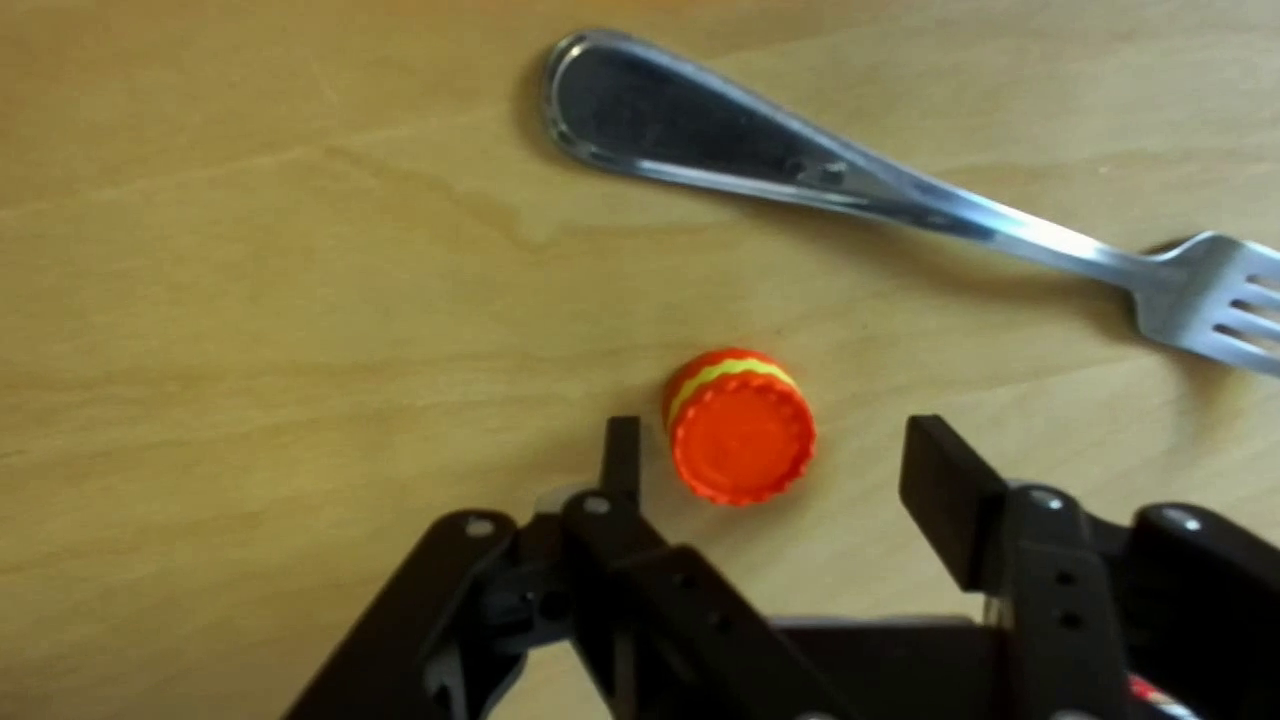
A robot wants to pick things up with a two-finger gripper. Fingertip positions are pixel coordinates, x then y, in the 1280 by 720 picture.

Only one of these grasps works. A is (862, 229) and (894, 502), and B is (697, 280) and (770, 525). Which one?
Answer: B

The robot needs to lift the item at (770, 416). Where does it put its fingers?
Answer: [[624, 458], [842, 371]]

